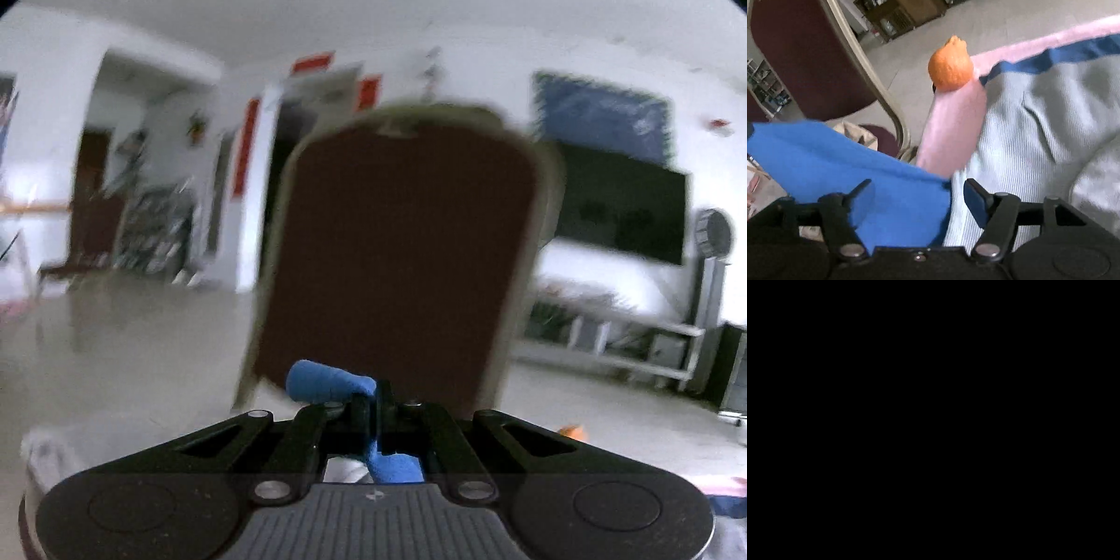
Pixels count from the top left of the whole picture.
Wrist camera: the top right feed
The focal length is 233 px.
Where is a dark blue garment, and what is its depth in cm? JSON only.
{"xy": [1087, 50], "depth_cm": 33.0}
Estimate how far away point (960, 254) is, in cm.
5.5
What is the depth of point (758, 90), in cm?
377.8
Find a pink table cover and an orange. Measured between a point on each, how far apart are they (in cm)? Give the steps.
Pink table cover: pixel (953, 125), depth ~ 43.4 cm
Orange: pixel (950, 67), depth ~ 45.0 cm
Difference across the image ~ 11.5 cm
Depth difference = 45.0 - 43.4 = 1.6 cm
Straight-line distance = sqrt(difference across the image**2 + depth difference**2) = sqrt(11.5**2 + 1.6**2) = 11.6 cm
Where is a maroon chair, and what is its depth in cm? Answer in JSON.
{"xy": [801, 38], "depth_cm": 46.0}
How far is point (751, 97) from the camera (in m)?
1.898
